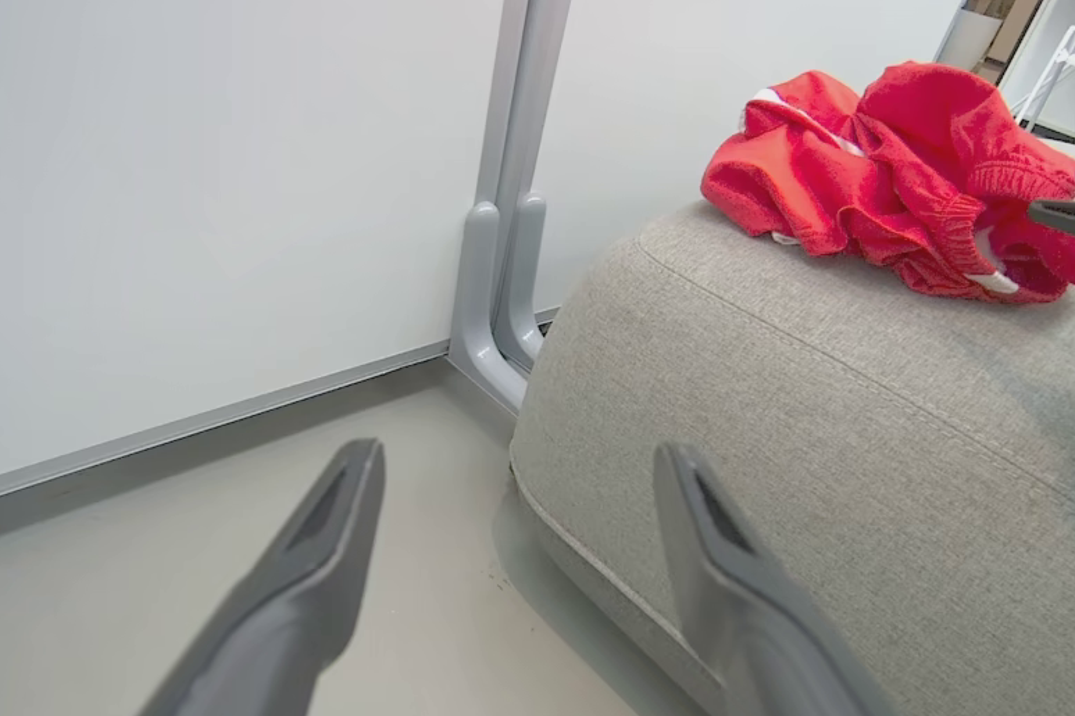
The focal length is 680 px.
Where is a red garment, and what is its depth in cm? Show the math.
Position in the image: (896, 174)
Edges: (896, 273), (965, 72)
Size in the image = sqrt((965 - 896)^2 + (273 - 72)^2) = 213 px
True size ≈ 11.9 cm
Distance = focal length * true size / size in the image = 680 * 11.9 / 213 = 38.0 cm
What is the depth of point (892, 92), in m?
0.41
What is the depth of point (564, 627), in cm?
55.5
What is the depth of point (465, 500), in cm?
64.5
